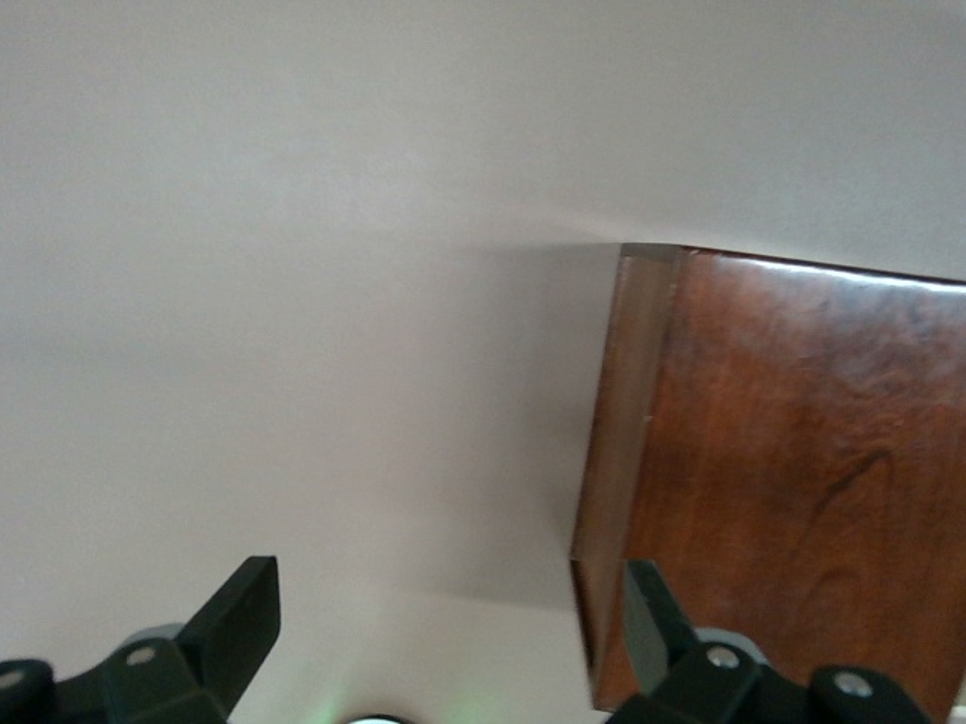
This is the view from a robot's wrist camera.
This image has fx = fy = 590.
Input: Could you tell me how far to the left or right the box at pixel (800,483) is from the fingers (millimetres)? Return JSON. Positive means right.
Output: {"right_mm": 220}
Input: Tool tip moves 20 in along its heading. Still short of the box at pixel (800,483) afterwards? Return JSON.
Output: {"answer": false}
